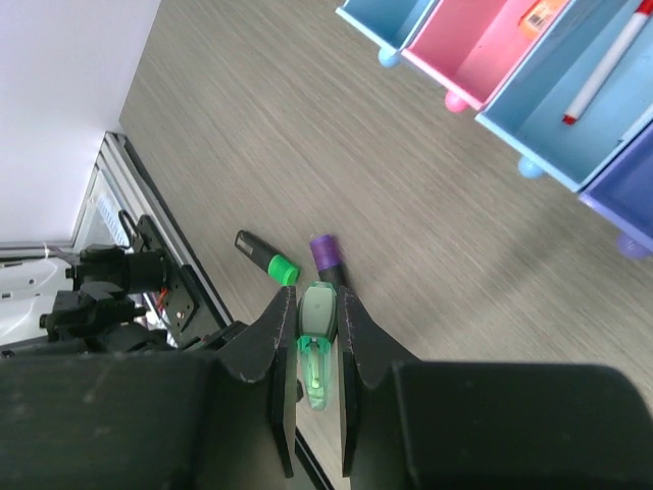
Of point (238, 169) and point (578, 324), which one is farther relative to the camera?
point (238, 169)

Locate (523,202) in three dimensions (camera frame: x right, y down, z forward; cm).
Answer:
(14.8, -3.2, 30.0)

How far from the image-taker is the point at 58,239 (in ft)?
2.767

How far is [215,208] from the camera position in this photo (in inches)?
21.17

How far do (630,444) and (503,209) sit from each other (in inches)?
12.01

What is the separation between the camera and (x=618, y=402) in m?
0.032

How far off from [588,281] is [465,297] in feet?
0.291

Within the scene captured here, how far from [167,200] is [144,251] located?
0.095 meters

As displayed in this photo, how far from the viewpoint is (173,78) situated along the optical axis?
1.940ft

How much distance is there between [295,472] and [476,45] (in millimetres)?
472

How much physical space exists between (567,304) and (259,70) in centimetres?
40.4

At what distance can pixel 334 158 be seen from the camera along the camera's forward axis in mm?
410

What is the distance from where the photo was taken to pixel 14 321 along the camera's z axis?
401 millimetres

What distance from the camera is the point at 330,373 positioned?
0.147 meters

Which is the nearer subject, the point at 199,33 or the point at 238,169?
the point at 238,169

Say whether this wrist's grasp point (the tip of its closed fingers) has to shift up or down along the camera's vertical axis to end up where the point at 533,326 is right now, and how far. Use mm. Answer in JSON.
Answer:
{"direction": "down", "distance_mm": 44}

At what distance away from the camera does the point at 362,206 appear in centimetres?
39.1

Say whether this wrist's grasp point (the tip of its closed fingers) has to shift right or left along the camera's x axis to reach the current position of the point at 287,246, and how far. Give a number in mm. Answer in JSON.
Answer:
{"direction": "left", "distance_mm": 44}

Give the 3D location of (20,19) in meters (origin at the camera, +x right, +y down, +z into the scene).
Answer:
(-0.428, -0.313, 0.553)

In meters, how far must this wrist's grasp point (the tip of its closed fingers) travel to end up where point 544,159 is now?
0.161

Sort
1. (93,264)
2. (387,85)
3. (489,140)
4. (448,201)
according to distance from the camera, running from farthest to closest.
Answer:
(93,264)
(387,85)
(448,201)
(489,140)

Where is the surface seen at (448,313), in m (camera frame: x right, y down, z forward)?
(0.103, 0.059, 0.341)

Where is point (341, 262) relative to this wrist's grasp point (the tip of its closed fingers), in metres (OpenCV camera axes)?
(0.016, 0.001, 0.259)

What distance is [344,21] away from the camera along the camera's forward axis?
0.396m

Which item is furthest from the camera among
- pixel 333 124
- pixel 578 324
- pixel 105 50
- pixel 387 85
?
pixel 105 50

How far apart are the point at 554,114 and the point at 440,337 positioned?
0.195 meters

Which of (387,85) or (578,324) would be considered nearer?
(578,324)
